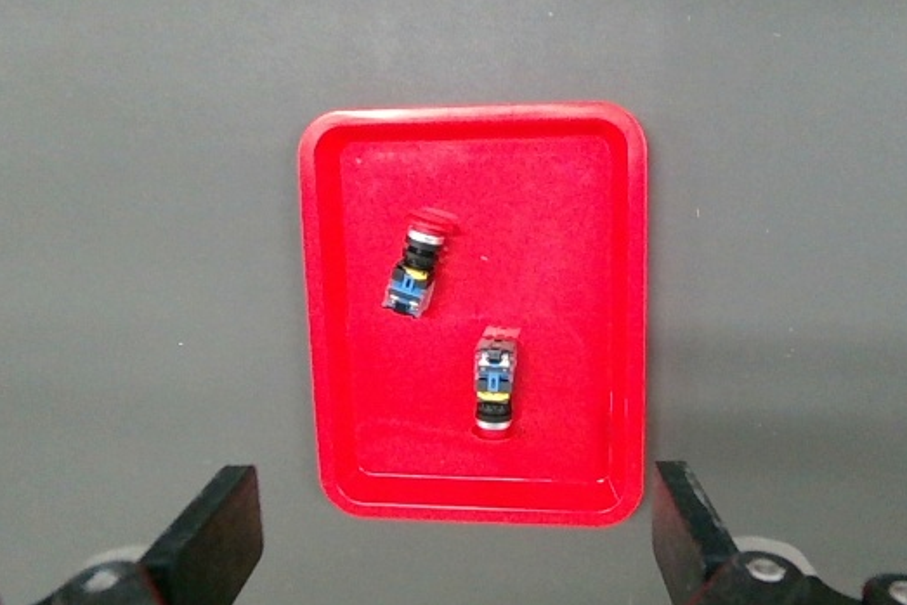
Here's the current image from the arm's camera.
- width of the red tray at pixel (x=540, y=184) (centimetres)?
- 26.6 centimeters
